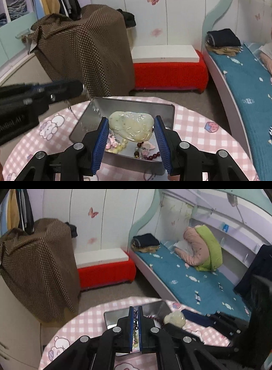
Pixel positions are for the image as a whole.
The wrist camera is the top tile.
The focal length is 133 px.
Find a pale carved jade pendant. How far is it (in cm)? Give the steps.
Pixel: (130, 127)
Edge pixels: (129, 140), (132, 111)
Size in the image = √((132 - 129)² + (140 - 111)²) = 29 px
True size ≈ 2.8 cm
Depth = focal length × true size / size in the image = 133 × 2.8 / 29 = 12.8 cm
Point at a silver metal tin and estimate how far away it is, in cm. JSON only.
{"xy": [167, 110], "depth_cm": 20.5}
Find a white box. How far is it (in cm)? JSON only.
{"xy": [165, 53], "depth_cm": 116.8}
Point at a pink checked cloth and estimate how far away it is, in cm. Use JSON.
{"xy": [192, 129], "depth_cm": 22.6}
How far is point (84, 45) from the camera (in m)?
0.636
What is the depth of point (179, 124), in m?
0.241
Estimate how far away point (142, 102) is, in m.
0.211
